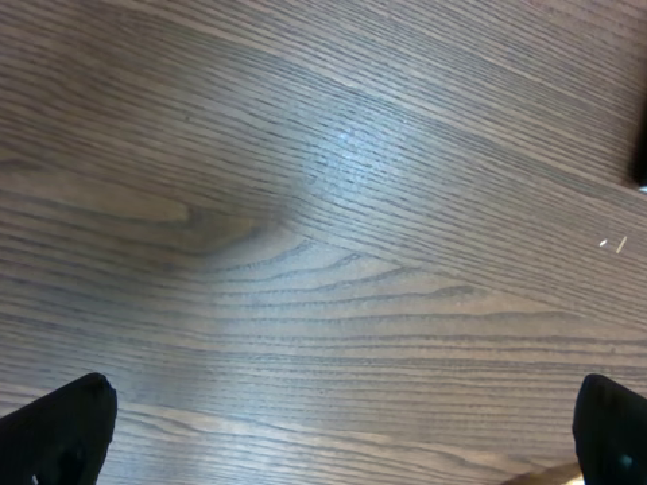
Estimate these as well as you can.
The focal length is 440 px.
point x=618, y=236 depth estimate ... 31 cm
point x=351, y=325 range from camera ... 28 cm
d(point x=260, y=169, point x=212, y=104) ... 4 cm
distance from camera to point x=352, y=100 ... 25 cm
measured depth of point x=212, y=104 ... 23 cm
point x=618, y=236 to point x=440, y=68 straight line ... 18 cm
